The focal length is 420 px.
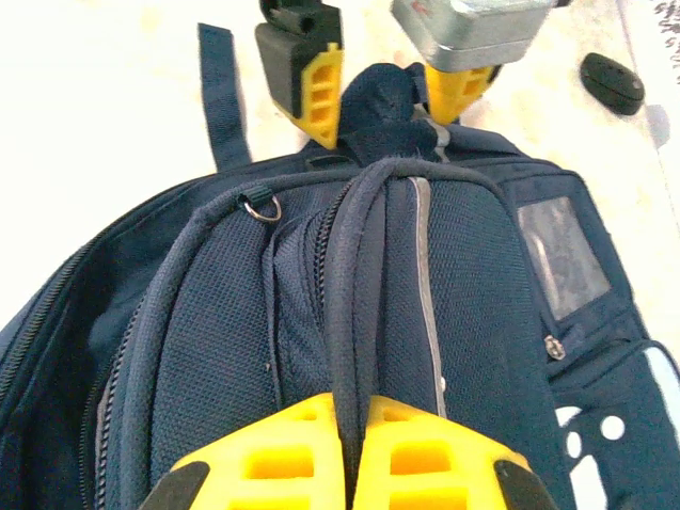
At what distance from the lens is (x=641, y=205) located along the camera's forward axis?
1.579ft

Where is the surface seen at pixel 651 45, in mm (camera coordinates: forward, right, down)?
(589, 439, -296)

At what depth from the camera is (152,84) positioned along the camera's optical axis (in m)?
0.281

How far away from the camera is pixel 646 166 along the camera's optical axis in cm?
51.0

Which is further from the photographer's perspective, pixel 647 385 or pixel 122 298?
pixel 647 385

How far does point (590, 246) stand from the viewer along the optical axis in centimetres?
30.8

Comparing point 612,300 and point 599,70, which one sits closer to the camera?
point 612,300

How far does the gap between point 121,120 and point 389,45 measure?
245 mm

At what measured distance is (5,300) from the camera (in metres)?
0.213

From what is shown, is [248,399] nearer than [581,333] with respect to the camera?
Yes

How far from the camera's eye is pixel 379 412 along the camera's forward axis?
3.20 inches

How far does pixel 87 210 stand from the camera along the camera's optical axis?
242 millimetres

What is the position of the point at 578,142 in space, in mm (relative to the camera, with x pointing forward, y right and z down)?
(466, 266, -126)

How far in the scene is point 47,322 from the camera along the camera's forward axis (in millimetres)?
161

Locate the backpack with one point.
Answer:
(367, 298)

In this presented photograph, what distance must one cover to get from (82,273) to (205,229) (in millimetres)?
89

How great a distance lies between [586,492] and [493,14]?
0.264 metres

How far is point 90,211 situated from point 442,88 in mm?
214
